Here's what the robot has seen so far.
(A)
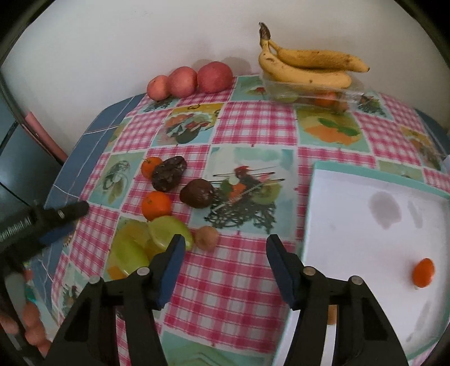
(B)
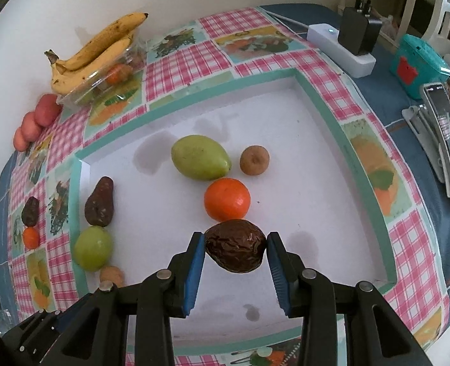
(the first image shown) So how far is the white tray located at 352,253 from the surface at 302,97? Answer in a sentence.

The distance separating the white tray located at 352,253 and the surface at 302,97 is roughly 24.8 centimetres.

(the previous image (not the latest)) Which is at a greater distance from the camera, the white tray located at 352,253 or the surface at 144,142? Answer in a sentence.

Of the white tray located at 352,253 and the surface at 144,142, the one with the larger depth is the surface at 144,142.

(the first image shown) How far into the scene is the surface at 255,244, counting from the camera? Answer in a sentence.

The depth of the surface at 255,244 is 17.3 centimetres.

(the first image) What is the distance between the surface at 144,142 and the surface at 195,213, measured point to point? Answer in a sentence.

The Euclidean distance from the surface at 144,142 to the surface at 195,213 measures 19.3 centimetres.

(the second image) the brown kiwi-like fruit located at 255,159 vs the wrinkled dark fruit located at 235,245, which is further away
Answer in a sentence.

Looking at the brown kiwi-like fruit located at 255,159 and the wrinkled dark fruit located at 235,245, the one further back is the brown kiwi-like fruit.

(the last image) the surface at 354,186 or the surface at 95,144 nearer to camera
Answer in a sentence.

Between the surface at 354,186 and the surface at 95,144, the one more in the foreground is the surface at 354,186.

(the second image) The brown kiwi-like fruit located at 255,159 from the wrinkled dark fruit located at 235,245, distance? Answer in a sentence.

In the real scene, the brown kiwi-like fruit located at 255,159 and the wrinkled dark fruit located at 235,245 are separated by 7.7 centimetres, point to point.

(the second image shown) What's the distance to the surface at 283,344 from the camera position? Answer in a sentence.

The surface at 283,344 lies at roughly 12.1 centimetres from the camera.

